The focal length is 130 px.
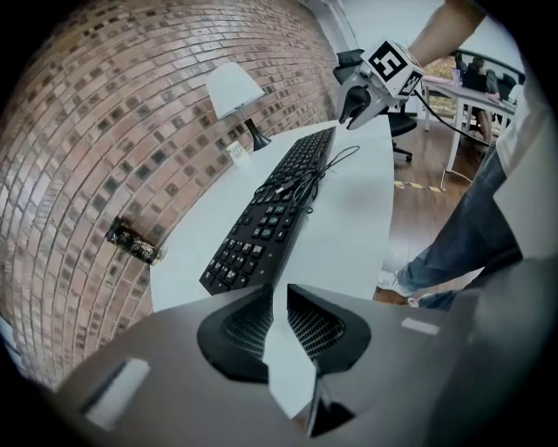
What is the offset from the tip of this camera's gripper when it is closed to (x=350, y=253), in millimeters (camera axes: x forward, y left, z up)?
(25, -73, 18)

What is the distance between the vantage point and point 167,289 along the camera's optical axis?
0.236 metres

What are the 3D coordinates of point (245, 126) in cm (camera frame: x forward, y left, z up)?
(58.1, 17.1, 49.2)

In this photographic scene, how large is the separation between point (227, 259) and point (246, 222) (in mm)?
69

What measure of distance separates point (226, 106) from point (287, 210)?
46.9 centimetres

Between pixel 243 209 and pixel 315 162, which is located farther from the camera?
pixel 243 209

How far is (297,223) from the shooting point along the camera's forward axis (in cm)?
18.0

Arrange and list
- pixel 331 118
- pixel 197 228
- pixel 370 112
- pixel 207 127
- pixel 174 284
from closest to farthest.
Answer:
pixel 370 112 → pixel 174 284 → pixel 197 228 → pixel 207 127 → pixel 331 118

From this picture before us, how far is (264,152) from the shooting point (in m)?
0.483

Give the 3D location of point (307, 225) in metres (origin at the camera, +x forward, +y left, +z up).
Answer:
(0.184, -0.041, -0.006)

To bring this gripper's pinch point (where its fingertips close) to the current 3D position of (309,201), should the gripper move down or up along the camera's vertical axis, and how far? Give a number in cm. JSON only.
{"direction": "up", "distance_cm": 8.5}

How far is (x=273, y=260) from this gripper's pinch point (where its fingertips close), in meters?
0.049

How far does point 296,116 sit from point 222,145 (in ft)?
2.175

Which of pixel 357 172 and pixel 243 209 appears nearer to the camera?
pixel 357 172

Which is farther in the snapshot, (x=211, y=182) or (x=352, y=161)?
(x=211, y=182)

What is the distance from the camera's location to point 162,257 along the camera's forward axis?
35.1 cm

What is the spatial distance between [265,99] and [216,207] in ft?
2.414

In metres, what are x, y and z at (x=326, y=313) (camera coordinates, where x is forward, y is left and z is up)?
(0.065, -0.028, -0.053)

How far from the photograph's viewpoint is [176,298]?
8.09 inches

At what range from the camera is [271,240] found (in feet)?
0.578

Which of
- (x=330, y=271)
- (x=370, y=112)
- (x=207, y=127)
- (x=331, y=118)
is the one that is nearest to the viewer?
(x=330, y=271)

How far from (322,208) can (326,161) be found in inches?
5.27

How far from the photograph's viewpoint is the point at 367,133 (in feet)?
0.877

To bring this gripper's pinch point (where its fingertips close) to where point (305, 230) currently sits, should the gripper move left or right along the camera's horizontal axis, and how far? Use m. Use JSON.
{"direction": "right", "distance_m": 0.029}

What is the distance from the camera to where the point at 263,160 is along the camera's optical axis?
429mm

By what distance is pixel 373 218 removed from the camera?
14.4cm

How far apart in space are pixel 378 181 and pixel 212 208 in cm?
41.2
